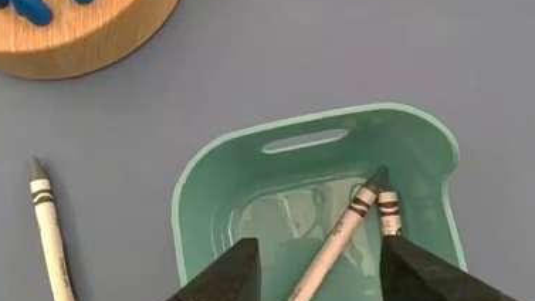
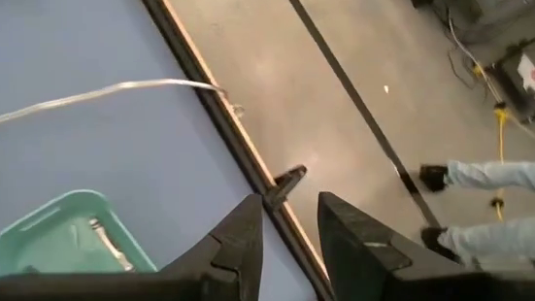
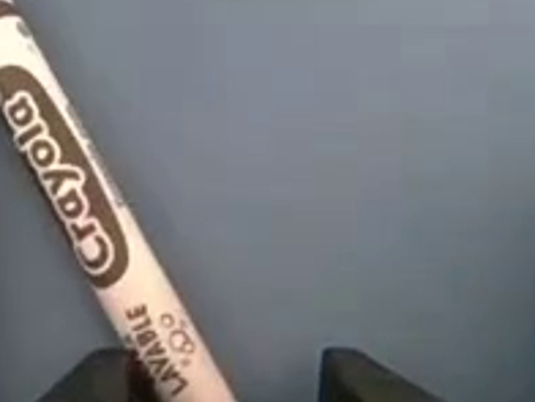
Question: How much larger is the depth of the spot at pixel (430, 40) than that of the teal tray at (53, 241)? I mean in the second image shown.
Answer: ~200.4 cm.

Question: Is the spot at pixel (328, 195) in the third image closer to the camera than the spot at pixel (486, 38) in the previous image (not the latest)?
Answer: Yes.

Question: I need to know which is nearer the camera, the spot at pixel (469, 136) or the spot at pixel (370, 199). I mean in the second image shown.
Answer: The spot at pixel (370, 199).

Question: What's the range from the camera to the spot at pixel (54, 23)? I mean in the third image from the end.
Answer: ~21.2 cm.

